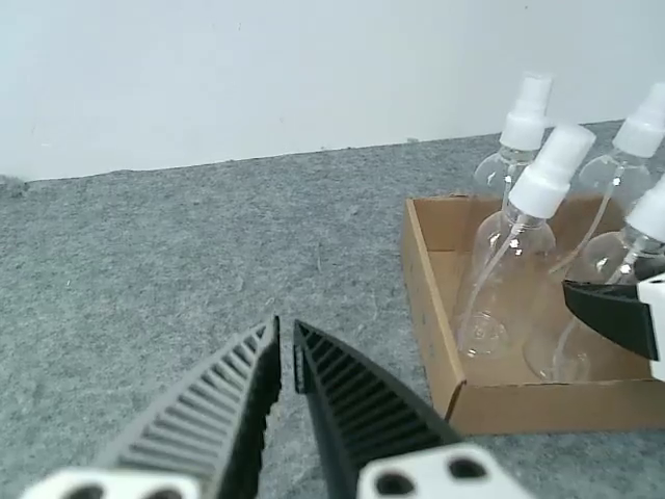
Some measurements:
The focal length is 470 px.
| larger camera distance the point at x=105, y=478 or the box seen at x=521, y=404 | The box seen at x=521, y=404 |
| the point at x=147, y=63 farther than the point at x=12, y=392 by | 137 mm |
| point-to-point distance the point at x=337, y=320–the box seen at x=521, y=404 | 129 mm |
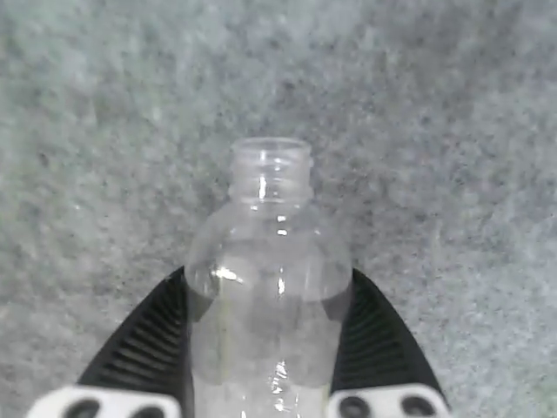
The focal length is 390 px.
| the point at x=74, y=306 farther than the point at x=212, y=72 by | 20 mm |
| point-to-point distance the point at x=90, y=105–the point at x=74, y=306 | 62 mm |
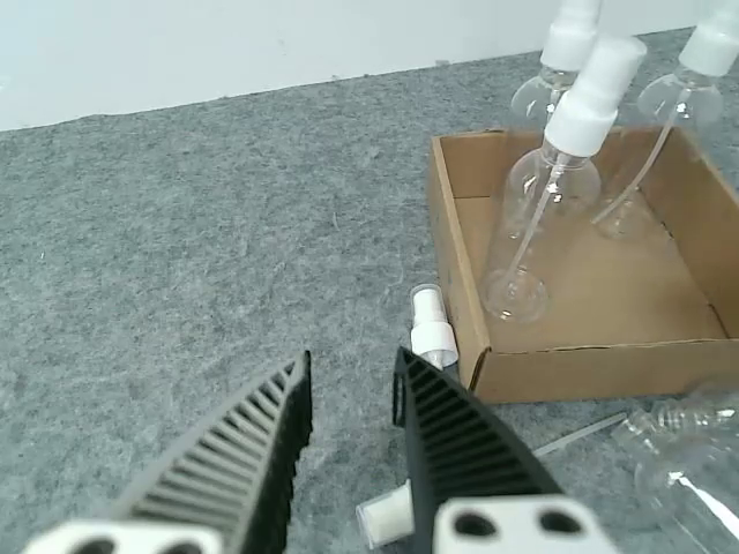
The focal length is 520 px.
| point-to-point distance the point at x=619, y=309–the pale wall seen at x=174, y=47 | 381 mm |
